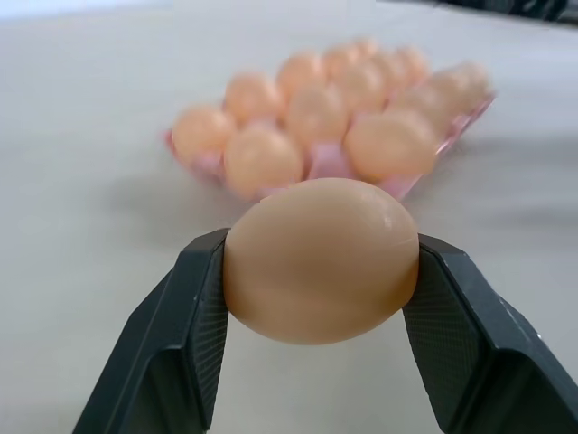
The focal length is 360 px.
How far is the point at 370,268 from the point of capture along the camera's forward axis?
0.262 ft

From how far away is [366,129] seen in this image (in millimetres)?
190

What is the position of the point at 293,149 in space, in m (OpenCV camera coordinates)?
(0.003, -0.036, 0.187)

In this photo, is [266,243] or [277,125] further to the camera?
[277,125]

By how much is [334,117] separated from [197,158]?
82 mm

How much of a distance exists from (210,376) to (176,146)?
166mm

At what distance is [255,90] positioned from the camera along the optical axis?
0.754 feet

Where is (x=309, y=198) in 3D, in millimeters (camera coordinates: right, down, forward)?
(5, -5, 85)

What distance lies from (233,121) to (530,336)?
193 mm

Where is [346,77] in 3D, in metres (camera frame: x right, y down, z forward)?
(0.038, -0.093, 0.234)

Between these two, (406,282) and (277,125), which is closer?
(406,282)

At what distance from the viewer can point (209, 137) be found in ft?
0.67

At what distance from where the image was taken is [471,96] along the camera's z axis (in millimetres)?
247

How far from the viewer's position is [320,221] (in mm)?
82

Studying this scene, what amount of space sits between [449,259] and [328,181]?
1.32 inches

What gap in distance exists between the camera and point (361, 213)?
0.08m

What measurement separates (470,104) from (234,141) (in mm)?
171

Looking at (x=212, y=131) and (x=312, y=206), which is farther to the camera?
(x=212, y=131)

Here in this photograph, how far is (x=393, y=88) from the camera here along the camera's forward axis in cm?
24.9

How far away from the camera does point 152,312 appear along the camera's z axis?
6.6 centimetres
